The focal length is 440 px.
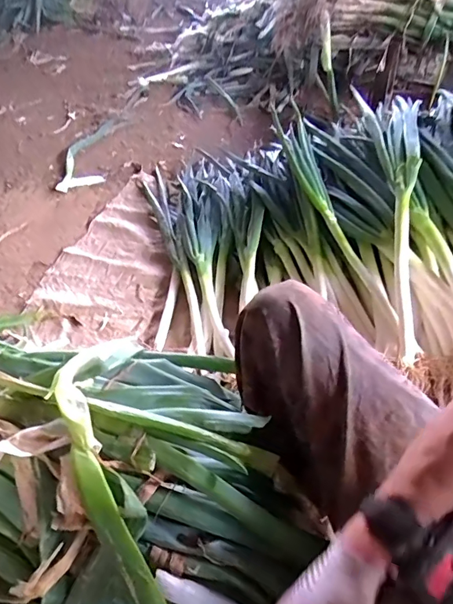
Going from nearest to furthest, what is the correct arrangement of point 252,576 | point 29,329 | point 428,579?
point 428,579
point 252,576
point 29,329

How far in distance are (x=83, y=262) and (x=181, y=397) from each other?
2.972ft

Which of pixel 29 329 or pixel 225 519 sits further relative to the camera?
pixel 29 329

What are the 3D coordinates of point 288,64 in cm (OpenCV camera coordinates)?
(31.7, -122.3, 225.7)

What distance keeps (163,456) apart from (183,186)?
3.419 feet

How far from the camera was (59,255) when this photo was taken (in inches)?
53.51

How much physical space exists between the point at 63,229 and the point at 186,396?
1.127 metres

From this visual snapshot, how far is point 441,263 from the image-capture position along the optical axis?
85.0 centimetres

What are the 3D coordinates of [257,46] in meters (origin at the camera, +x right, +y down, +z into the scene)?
(0.169, -1.398, 2.399)

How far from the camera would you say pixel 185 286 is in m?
1.178

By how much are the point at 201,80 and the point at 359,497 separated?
2.252 metres

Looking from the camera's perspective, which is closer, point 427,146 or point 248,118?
point 427,146

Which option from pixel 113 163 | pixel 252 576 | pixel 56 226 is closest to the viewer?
pixel 252 576

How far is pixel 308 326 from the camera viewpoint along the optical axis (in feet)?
1.668

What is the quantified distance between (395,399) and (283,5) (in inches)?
100.03

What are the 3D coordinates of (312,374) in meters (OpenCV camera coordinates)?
(0.097, 0.082, 0.493)

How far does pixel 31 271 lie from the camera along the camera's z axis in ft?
4.407

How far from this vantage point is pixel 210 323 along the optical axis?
3.513 feet

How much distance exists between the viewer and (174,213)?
4.765 feet

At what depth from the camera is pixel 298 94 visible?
215.2cm

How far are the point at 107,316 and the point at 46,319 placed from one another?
17.5cm

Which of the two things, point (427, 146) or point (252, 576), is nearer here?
point (252, 576)

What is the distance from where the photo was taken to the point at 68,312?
46.93 inches
